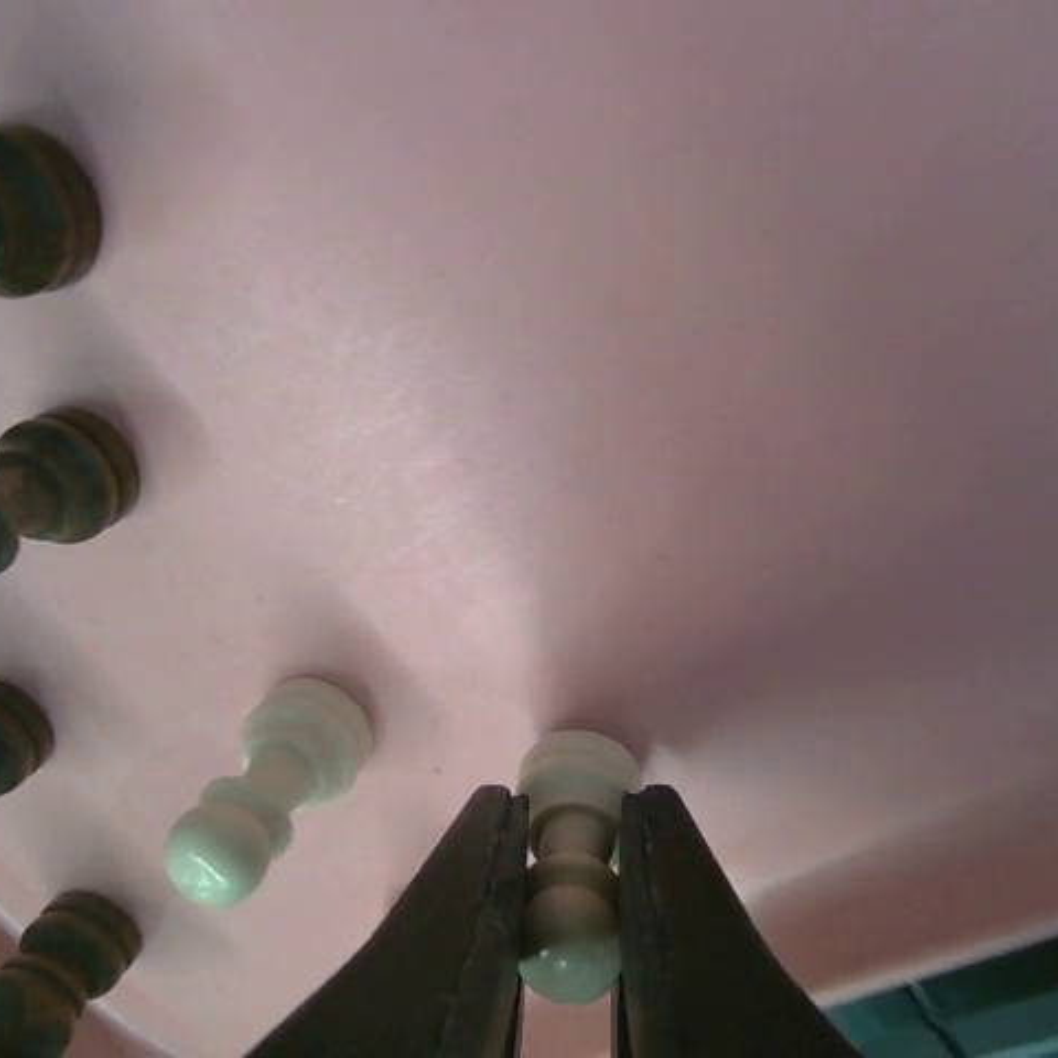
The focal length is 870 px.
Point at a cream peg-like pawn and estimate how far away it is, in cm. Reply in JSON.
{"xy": [307, 737], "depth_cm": 10.6}
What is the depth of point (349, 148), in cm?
8.5
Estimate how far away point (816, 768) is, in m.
0.102
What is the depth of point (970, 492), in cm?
8.6
